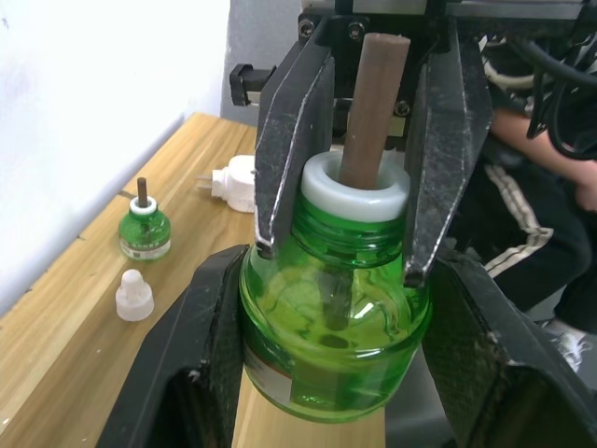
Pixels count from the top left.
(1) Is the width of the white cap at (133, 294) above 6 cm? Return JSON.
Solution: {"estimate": false}
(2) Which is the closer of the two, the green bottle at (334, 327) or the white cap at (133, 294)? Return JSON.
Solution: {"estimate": "green bottle"}
